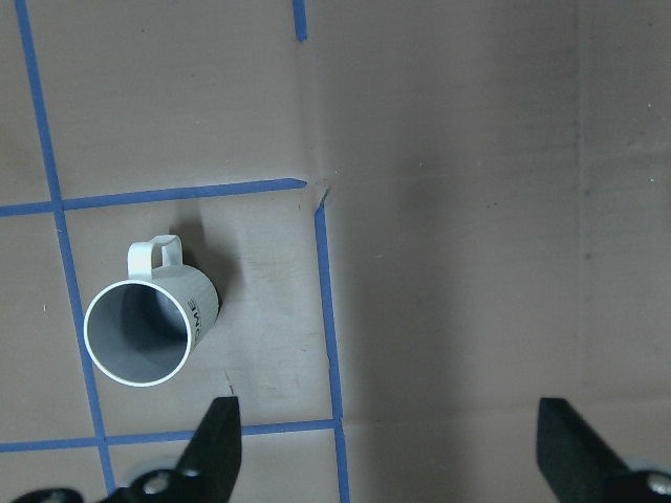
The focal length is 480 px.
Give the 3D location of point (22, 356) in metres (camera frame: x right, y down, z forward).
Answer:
(-0.312, 0.104, 0.474)

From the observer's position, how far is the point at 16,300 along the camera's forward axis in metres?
0.465

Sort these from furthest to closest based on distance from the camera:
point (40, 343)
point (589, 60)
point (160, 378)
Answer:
point (40, 343) > point (589, 60) > point (160, 378)

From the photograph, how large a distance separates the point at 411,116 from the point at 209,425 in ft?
1.181

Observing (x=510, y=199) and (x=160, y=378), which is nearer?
(x=160, y=378)

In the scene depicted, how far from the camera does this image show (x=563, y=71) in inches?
16.69

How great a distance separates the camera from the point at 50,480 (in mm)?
495

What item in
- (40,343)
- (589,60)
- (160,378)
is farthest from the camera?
(40,343)

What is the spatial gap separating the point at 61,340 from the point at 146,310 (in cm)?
9.4

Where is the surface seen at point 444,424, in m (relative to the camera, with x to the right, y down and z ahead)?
(0.103, 0.173, 0.482)

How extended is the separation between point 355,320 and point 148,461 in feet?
0.846

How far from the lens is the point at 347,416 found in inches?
18.94

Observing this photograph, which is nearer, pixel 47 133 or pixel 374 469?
pixel 47 133

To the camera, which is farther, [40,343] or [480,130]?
[40,343]

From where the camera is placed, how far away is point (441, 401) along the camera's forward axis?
0.478 m

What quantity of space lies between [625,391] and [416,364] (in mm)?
207

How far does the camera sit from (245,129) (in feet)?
1.431

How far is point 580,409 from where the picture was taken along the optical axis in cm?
47.7

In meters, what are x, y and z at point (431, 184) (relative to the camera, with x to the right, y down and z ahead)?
(0.083, -0.060, 0.443)

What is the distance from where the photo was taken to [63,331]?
470 millimetres

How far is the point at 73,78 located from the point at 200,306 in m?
0.234

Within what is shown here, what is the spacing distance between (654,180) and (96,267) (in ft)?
1.716

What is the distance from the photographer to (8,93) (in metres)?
0.432
